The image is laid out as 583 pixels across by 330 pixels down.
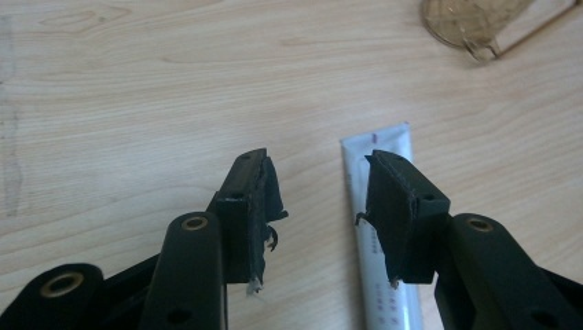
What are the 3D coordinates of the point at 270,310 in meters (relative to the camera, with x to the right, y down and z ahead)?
(-0.013, 0.085, 0.174)

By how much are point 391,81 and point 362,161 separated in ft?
0.275

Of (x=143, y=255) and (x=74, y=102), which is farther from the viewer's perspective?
(x=74, y=102)

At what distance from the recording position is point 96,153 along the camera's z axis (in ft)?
0.625

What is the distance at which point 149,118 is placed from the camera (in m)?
0.203

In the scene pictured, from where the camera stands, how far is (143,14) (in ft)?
0.759

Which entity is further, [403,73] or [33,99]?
[403,73]

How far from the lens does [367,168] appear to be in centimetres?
20.0

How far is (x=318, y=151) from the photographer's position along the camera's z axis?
0.212 metres

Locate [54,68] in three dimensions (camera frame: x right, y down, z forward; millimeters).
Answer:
(-165, -68, 206)

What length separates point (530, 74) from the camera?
10.52 inches

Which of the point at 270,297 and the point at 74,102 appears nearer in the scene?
the point at 270,297

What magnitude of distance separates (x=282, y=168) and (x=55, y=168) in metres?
0.142

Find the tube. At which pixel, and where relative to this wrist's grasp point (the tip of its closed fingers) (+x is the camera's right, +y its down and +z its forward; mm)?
(356,161), offset (35, -5, 93)

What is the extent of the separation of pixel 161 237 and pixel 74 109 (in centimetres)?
10.7

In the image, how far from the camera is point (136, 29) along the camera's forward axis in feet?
0.740

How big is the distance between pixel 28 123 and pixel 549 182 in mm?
376

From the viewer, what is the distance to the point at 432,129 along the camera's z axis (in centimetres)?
23.2
